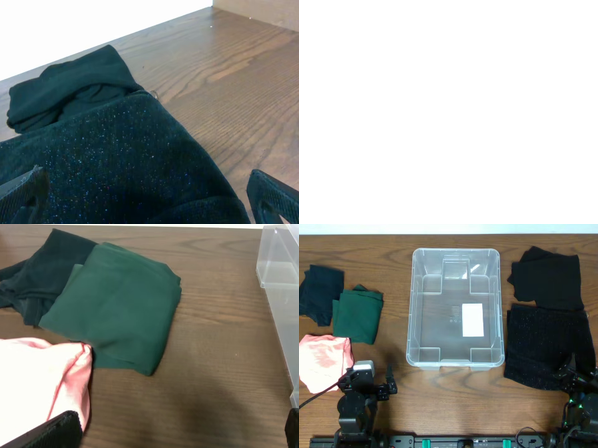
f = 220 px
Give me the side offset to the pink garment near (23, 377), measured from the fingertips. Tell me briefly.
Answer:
Approximately 142 mm left.
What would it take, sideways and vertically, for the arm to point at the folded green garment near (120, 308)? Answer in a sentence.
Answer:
That's 65 mm left and 2 mm up.
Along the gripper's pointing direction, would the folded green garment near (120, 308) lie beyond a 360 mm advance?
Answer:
No
